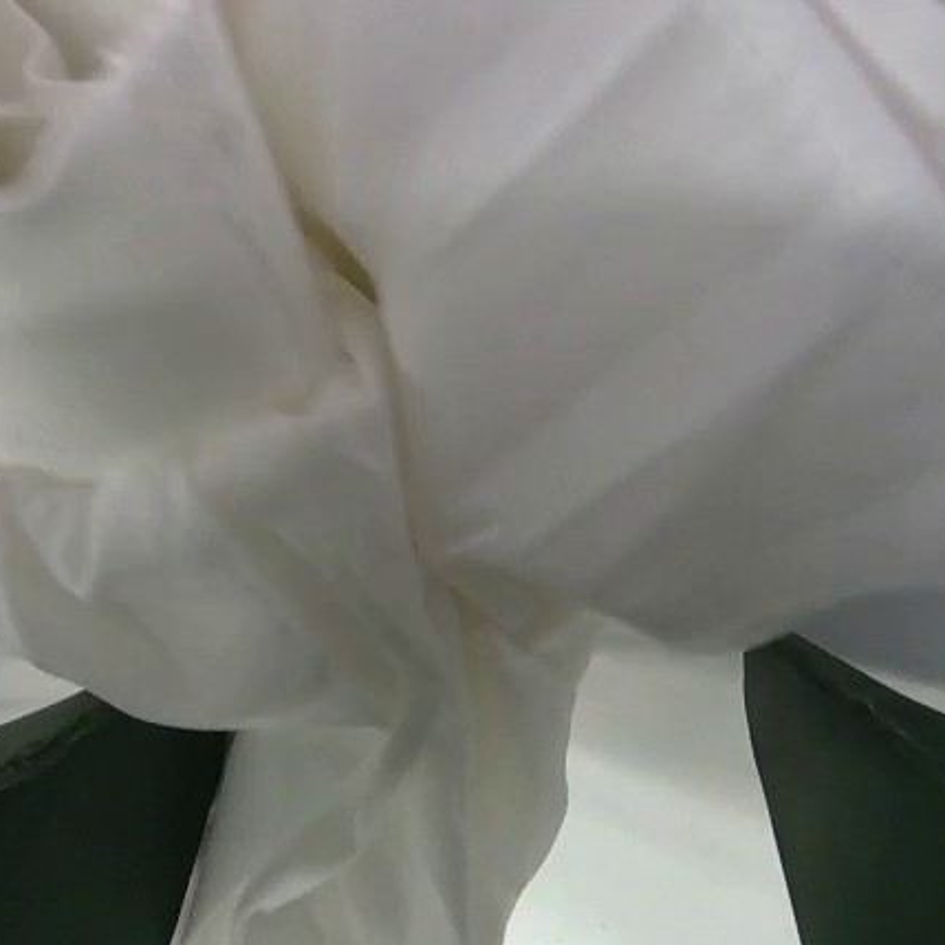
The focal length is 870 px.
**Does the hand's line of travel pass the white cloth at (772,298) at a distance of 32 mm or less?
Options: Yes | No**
No

